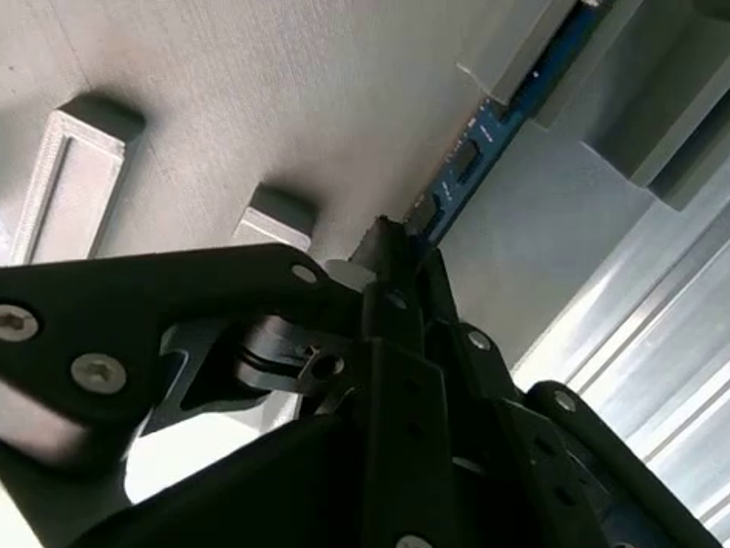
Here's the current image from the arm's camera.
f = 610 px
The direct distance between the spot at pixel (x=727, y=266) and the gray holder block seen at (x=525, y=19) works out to 9.9 cm.
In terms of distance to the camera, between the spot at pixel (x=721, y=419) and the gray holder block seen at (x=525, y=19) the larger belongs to the spot at pixel (x=721, y=419).
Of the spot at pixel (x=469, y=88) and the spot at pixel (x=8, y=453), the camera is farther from the spot at pixel (x=469, y=88).
